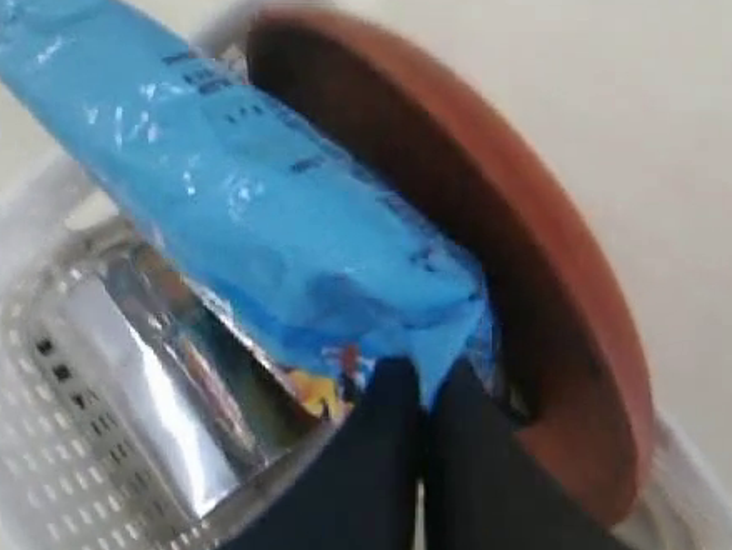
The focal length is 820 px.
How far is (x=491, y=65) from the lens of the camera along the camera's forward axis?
0.917 feet

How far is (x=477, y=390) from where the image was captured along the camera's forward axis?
105 millimetres

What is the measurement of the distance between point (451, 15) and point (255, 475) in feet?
0.540

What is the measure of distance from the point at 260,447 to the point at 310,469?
0.157m

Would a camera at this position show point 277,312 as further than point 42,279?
No

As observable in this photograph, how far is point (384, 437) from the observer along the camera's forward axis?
0.092 metres

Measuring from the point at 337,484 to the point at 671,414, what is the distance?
21.6 cm

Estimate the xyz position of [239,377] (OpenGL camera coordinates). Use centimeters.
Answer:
(-3.6, -2.9, -23.8)

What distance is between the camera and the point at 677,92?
0.881ft

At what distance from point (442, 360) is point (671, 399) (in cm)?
18.1

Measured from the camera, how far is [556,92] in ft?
0.905

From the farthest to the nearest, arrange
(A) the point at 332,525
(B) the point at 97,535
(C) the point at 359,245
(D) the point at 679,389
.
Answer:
(D) the point at 679,389 > (B) the point at 97,535 > (C) the point at 359,245 > (A) the point at 332,525

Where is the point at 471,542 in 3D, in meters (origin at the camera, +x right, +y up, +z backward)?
(0.009, -0.023, -0.072)

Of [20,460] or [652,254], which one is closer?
[20,460]

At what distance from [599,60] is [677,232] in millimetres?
64

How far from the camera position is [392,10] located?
285 millimetres

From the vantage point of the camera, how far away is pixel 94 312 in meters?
0.234

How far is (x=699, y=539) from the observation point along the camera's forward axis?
0.881 ft

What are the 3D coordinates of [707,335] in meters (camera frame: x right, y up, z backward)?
(0.112, -0.020, -0.269)

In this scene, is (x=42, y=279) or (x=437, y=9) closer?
(x=42, y=279)

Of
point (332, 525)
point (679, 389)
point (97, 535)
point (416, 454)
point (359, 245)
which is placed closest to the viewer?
point (332, 525)

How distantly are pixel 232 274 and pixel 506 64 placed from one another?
0.589 ft

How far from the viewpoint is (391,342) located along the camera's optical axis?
125mm
